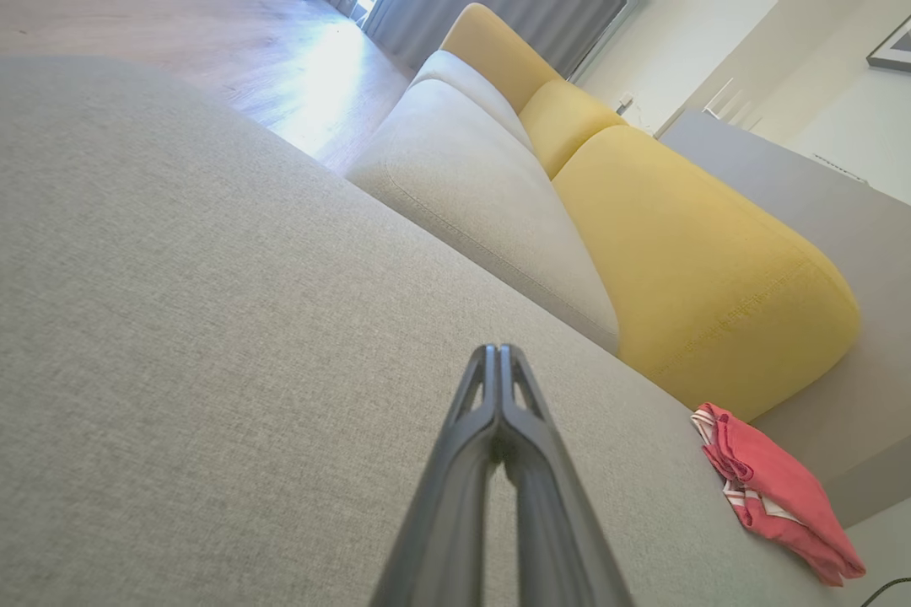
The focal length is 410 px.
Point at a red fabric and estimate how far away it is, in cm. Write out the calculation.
Position in the image: (755, 464)
Opposite edges: (713, 435), (855, 577)
Size in pixels = sqrt((855 - 713)^2 + (577 - 435)^2) = 201 px
Physical size: about 22.5 cm
Depth = focal length * physical size / size in pixels = 410 * 22.5 / 201 = 45.9 cm
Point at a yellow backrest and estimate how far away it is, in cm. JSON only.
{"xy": [733, 300], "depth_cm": 70.8}
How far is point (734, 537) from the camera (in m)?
0.390
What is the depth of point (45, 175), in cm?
19.5
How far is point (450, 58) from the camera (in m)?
2.237
